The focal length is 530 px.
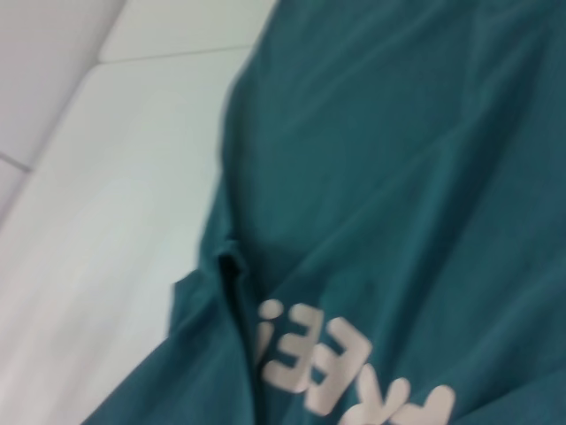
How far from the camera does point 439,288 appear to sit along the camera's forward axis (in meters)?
0.304

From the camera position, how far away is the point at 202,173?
50.9 centimetres

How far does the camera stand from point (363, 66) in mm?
428

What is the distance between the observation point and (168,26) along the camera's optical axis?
2.299ft

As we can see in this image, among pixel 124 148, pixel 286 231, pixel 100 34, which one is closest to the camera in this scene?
pixel 286 231

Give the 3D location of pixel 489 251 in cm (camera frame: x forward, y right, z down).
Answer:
(29.6, 11.0, 2.0)

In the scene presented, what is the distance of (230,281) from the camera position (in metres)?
0.360

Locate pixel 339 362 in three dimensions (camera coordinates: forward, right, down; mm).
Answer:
(319, 30, 88)

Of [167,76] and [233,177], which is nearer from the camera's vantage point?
[233,177]

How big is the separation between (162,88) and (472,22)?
37.7cm

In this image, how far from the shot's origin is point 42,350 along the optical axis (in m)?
0.543

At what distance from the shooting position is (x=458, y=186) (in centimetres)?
31.6

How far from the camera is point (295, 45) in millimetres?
497

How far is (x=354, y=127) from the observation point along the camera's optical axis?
40.6cm

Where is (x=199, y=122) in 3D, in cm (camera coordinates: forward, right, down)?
(55.1, -9.1, -9.5)

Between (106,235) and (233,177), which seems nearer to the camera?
(233,177)

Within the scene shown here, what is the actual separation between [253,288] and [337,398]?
102 mm

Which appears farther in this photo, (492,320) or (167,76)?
(167,76)

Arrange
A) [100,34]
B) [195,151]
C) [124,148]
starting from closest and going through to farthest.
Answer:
[195,151] < [124,148] < [100,34]

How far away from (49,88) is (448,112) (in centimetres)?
62.8

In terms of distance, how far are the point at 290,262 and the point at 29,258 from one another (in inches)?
16.28

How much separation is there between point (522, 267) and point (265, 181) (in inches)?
8.61

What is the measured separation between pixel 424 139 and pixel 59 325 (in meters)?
0.404
